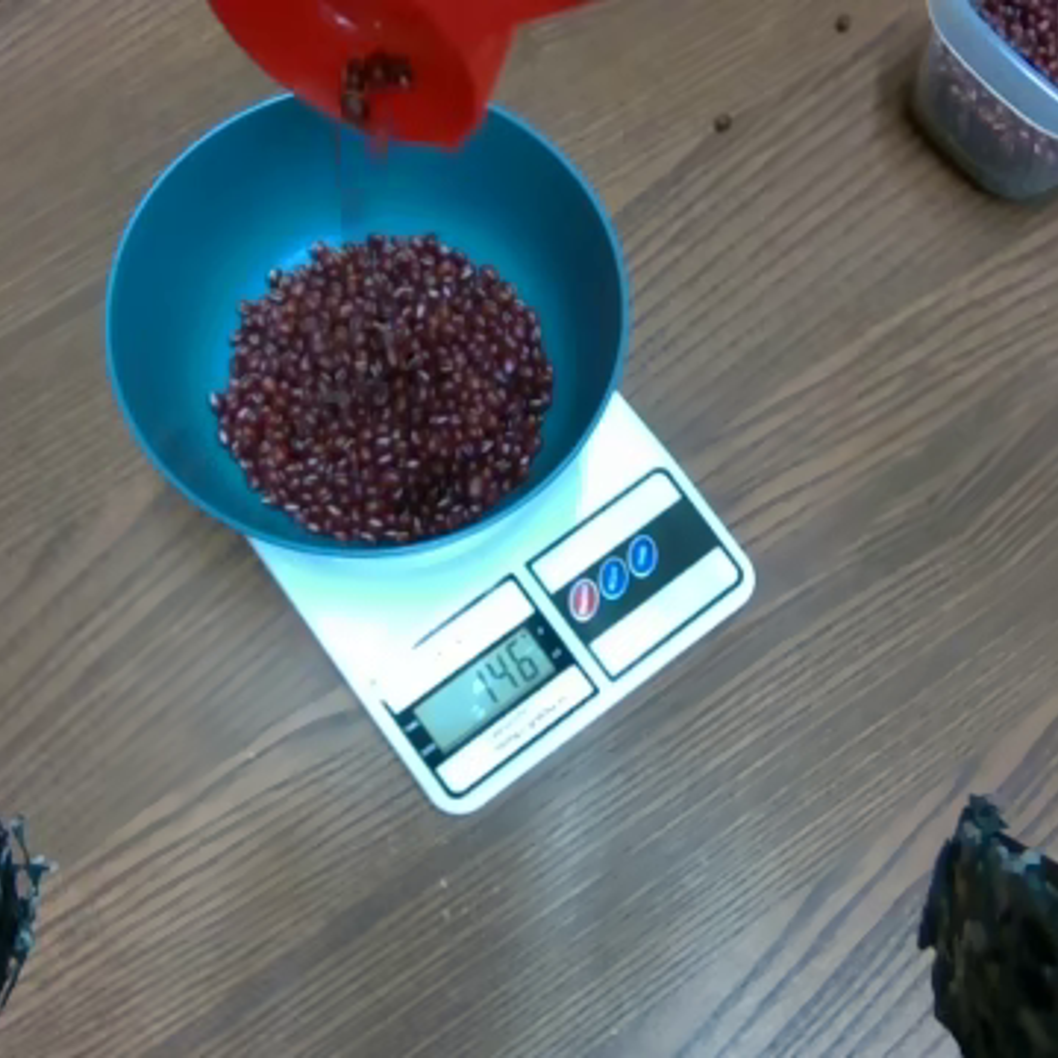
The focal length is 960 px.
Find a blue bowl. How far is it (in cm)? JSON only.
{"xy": [251, 201], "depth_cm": 34.5}
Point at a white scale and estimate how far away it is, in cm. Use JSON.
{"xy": [492, 636], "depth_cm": 35.8}
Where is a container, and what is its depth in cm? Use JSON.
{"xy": [1021, 133], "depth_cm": 38.1}
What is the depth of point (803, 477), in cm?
39.7
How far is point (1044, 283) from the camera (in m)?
0.421
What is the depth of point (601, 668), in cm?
36.0
